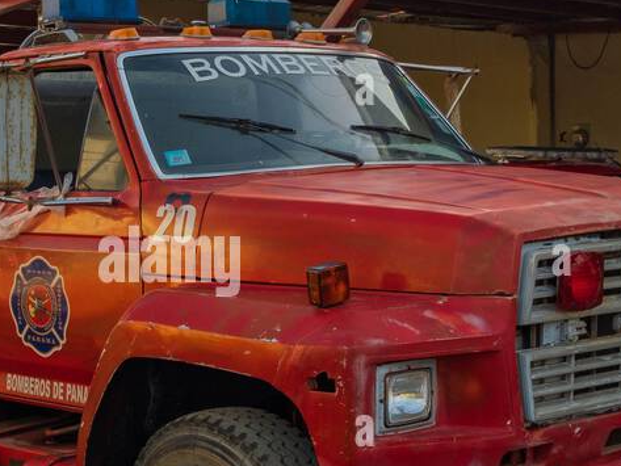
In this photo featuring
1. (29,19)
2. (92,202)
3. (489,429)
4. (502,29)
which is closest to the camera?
(489,429)

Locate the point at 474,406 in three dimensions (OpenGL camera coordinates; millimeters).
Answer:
(471, -500, -4350)

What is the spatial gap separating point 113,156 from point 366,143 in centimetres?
95

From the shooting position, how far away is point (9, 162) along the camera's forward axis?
521cm

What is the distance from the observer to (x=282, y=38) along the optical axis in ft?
20.9

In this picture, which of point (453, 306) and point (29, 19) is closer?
point (453, 306)

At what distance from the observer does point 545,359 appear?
14.7 feet

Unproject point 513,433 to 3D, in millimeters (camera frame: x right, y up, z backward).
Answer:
(585, -581, -4364)

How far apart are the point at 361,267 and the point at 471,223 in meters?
0.38

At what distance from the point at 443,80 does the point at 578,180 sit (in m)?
8.16

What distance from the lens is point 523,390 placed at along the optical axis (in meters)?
4.40

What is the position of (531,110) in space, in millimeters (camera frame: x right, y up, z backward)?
(2213, 1225, -15510)

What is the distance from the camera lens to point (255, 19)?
20.6 feet

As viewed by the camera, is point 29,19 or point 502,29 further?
point 502,29

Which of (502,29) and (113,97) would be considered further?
(502,29)

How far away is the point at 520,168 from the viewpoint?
5653 mm

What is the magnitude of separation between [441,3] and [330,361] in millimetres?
9374

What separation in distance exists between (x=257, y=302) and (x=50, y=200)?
115 centimetres

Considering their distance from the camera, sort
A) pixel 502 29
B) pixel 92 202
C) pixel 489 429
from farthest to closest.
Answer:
pixel 502 29
pixel 92 202
pixel 489 429

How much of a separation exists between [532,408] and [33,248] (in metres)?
2.04

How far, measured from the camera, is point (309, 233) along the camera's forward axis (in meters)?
4.68

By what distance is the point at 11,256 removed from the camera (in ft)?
18.3

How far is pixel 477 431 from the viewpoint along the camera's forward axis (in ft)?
14.2
